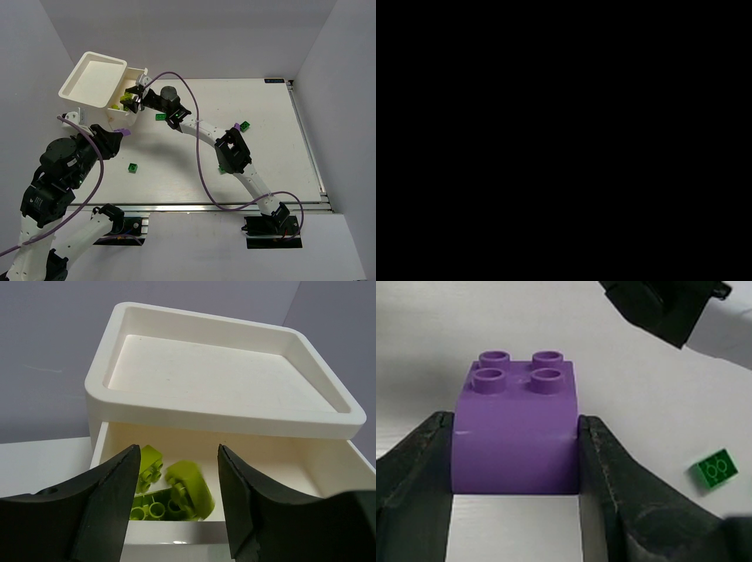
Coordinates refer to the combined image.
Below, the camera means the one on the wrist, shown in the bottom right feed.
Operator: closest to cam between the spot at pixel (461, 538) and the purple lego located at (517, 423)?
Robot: The purple lego located at (517, 423).
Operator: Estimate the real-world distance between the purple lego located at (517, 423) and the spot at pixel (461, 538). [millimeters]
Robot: ~397 millimeters.
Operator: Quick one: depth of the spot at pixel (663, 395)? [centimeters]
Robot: ~65.6 centimeters.
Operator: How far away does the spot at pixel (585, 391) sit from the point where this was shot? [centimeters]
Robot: ~61.3 centimeters.
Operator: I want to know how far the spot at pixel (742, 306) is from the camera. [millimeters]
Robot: ~341 millimeters.
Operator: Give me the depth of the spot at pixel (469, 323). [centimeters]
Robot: ~58.0 centimeters.
